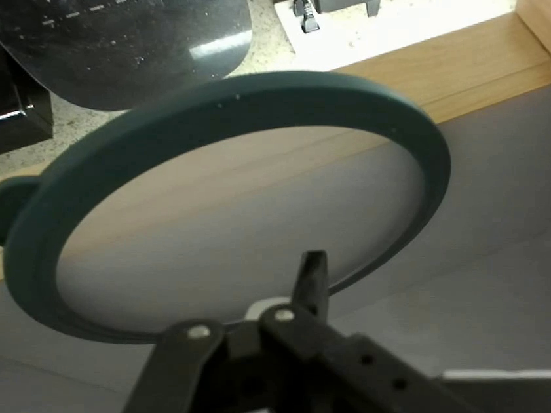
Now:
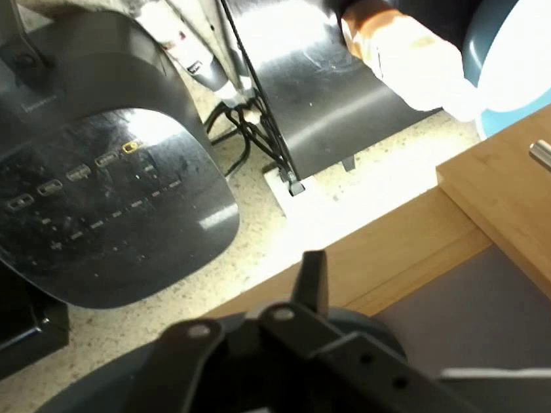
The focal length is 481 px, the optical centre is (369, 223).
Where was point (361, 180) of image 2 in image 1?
[383, 28]
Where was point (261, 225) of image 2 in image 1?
[266, 57]
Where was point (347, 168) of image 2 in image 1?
[369, 13]
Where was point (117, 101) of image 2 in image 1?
out of view
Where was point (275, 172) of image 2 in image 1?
[288, 3]
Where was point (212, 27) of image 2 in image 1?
out of view
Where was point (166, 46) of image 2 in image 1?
out of view
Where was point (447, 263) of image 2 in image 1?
[516, 88]
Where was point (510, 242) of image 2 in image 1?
out of view
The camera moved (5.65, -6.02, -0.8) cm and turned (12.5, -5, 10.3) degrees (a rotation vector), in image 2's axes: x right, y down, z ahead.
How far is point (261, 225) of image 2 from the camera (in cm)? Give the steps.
Same point in image 1: (266, 57)
Lens distortion: small
Without the rotation = (266, 57) rotated by (-12.5, 5, -10.3) degrees = (296, 185)
Disparity in y = 185 − 225 = -40 px
Pixels from centre = 185 − 223 = -38 px
Depth = (focal length × move down − pixels from centre × move ahead) ÷ disparity = (481 × (-6.02) − (-38) × (-0.8)) ÷ (-40) = (-2895.62 − 30.4) ÷ (-40) = -2926.02 ÷ (-40) = 73.2 cm
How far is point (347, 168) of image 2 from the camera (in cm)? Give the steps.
Same point in image 1: (369, 13)
Lens distortion: small
Without the rotation = (369, 13) rotated by (-12.5, 5, -10.3) degrees = (383, 128)
Disparity in y = 128 − 168 = -40 px
Pixels from centre = 128 − 223 = -95 px
Depth = (focal length × move down − pixels from centre × move ahead) ÷ disparity = (481 × (-6.02) − (-95) × (-0.8)) ÷ (-40) = (-2895.62 − 76) ÷ (-40) = -2971.62 ÷ (-40) = 74.3 cm
